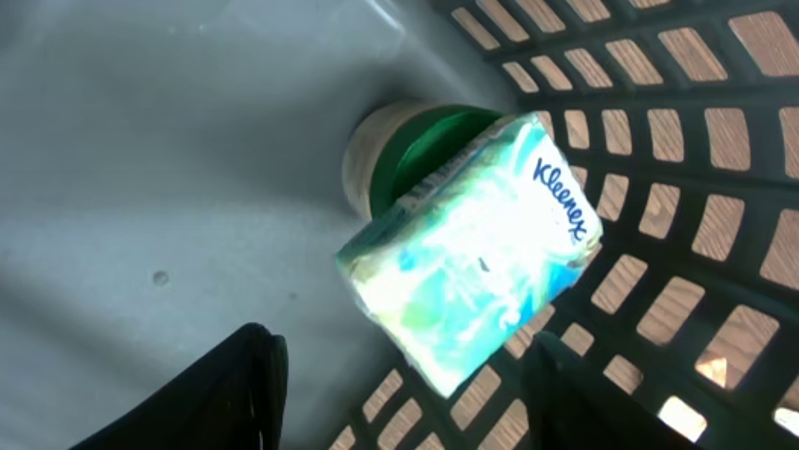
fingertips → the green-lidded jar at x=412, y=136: 9 centimetres
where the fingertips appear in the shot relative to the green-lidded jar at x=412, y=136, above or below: below
